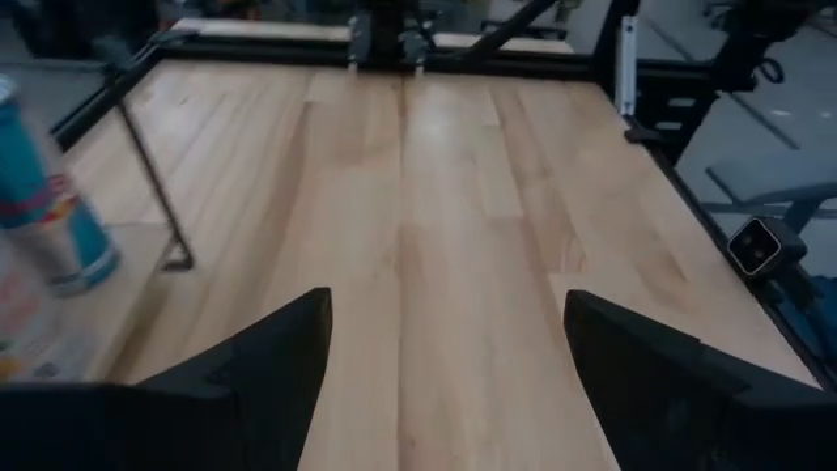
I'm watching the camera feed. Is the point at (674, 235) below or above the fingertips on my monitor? In the photo, the point at (674, 235) is above the fingertips.
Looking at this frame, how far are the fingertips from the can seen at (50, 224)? My estimate: 28.1 cm.
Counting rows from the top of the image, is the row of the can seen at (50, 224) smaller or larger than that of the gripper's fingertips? The row number is smaller for the can seen at (50, 224).
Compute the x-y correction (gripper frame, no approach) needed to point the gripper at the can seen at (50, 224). The gripper should go 23.8 cm left and 2.3 cm down.
